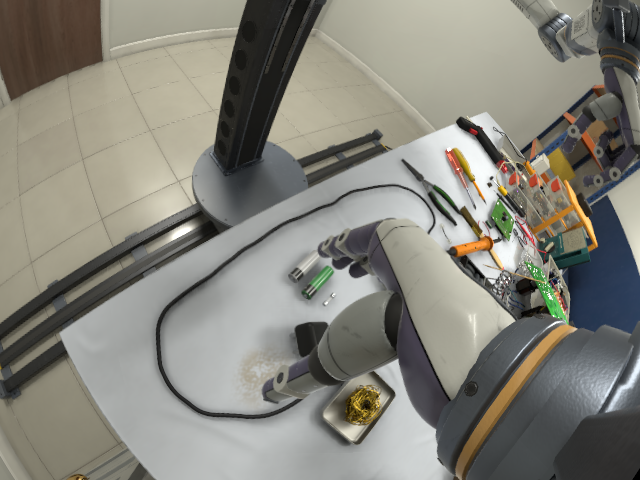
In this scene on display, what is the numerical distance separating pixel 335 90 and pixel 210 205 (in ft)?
5.523

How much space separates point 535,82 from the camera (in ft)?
4.502

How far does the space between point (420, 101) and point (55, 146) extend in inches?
109.81

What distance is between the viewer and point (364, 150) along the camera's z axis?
5.641 ft

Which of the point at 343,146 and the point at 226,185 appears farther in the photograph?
the point at 343,146

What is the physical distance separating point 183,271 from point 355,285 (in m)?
0.215

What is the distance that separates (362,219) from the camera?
1.346ft

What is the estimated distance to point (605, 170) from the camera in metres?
0.185

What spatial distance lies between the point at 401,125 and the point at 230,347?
7.740 ft

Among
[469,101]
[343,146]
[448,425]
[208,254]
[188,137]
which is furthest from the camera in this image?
[469,101]

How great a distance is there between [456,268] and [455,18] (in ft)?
8.406

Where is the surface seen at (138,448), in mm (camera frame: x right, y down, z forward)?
(-179, 206, 169)

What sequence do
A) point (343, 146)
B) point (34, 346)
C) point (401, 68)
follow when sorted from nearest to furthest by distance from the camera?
point (34, 346) → point (343, 146) → point (401, 68)

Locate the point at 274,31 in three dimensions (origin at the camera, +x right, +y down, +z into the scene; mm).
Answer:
(-109, -499, 511)

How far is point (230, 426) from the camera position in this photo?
0.720ft

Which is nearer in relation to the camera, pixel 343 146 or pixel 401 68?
pixel 343 146

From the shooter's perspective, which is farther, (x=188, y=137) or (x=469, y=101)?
(x=469, y=101)

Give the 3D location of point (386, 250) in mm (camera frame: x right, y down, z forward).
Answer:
(30, 5, 118)

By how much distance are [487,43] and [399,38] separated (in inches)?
32.54

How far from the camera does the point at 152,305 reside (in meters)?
0.243

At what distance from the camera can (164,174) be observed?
111.3cm

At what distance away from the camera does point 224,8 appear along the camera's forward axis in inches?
61.73

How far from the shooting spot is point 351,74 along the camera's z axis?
90.56 inches
